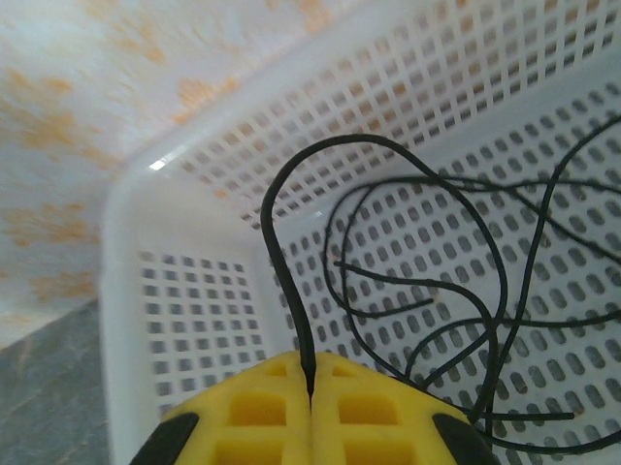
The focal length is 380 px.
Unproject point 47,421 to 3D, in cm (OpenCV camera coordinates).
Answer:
(-23.5, 16.9, 33.0)

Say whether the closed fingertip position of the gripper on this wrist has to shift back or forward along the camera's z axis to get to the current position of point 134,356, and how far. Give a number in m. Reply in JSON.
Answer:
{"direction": "forward", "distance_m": 0.088}

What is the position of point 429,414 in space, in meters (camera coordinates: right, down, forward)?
(0.019, 0.031, 0.063)

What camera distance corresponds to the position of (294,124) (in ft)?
0.71

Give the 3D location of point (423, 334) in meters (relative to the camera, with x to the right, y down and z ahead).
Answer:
(0.063, 0.061, 0.220)

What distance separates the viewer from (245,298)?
0.842 ft

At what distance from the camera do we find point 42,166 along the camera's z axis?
0.21m

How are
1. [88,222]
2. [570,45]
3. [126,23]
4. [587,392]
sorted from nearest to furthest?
[126,23] < [587,392] < [570,45] < [88,222]

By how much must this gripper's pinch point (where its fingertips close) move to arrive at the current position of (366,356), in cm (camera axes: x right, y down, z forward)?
(3.1, 4.2, 13.7)

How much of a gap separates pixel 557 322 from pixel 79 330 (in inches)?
14.89

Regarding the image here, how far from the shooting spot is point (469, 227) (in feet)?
0.74

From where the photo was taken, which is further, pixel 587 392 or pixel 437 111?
pixel 437 111

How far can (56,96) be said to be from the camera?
175 mm

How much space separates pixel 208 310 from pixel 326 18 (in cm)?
17.2

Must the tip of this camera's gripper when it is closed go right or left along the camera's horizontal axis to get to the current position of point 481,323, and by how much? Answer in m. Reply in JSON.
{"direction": "right", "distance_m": 0.092}

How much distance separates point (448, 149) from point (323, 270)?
0.11 meters

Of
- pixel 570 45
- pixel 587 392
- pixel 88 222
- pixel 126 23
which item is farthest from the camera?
pixel 88 222

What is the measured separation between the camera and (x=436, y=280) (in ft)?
0.74

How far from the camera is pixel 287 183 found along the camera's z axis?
253 millimetres

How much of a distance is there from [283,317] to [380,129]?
0.14 metres

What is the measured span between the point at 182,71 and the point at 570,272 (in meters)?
0.23

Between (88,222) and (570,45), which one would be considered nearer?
(570,45)

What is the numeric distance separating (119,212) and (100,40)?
90 mm

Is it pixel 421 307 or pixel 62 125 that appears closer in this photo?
pixel 62 125

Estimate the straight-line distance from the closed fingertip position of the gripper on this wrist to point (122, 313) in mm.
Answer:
136

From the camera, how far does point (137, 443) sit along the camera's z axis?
164 millimetres

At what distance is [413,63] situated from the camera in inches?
8.02
